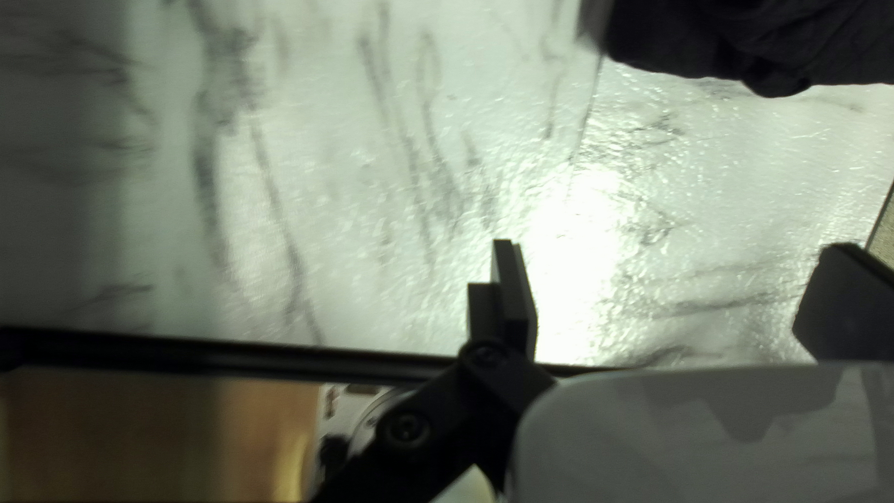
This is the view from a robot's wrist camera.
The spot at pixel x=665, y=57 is 51 mm above the table.
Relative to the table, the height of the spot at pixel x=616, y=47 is 23 mm.
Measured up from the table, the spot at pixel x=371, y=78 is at 0 mm.
